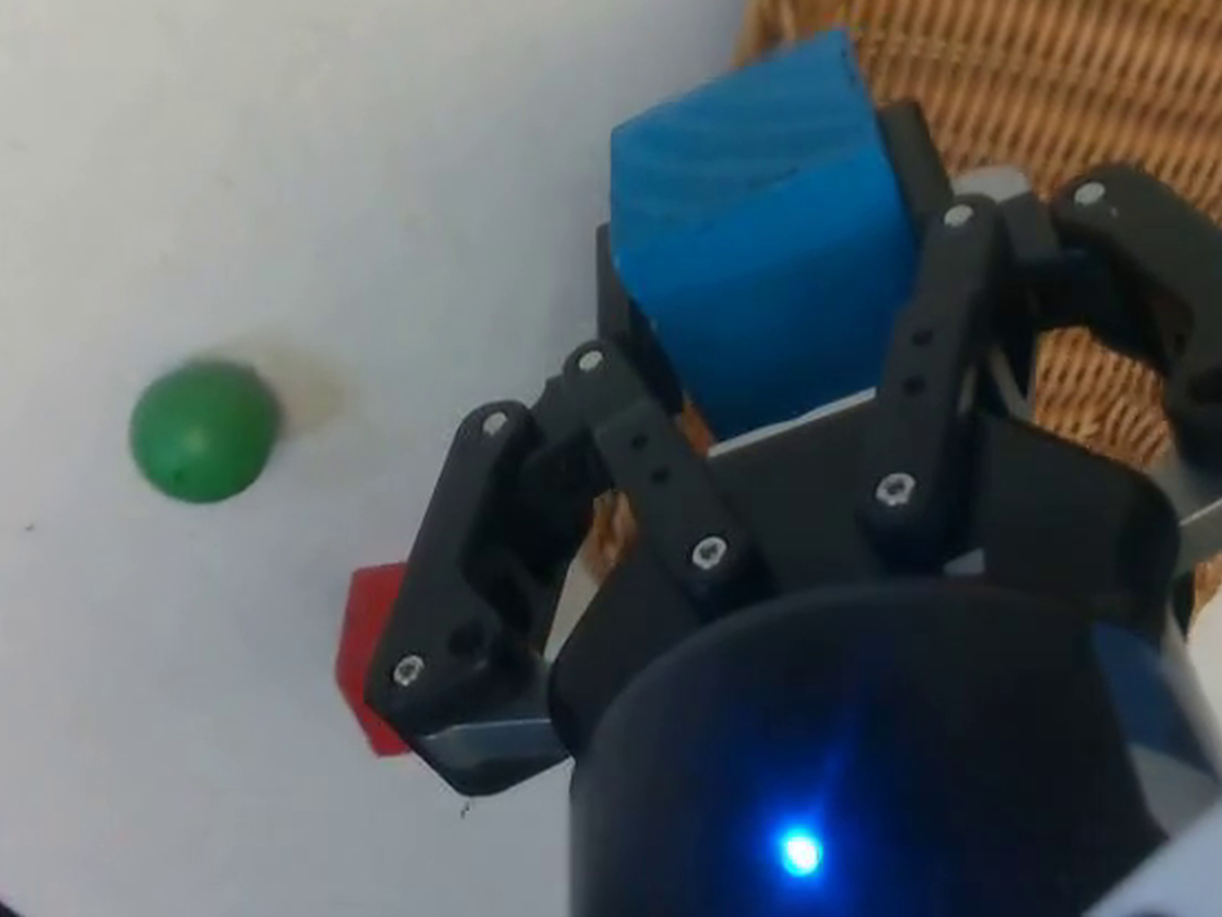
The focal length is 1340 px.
<question>If a spotlight crossed the photo starting at the right edge, would it light the green ball near 204,428 before or after lighting the centre?
1. after 2. before</question>
<answer>1</answer>
<question>Suppose the wicker basket near 1081,9 gets flicked horizontally so it crosses the whole picture before leaving. Does it go left or right?
1. left 2. right</question>
<answer>1</answer>
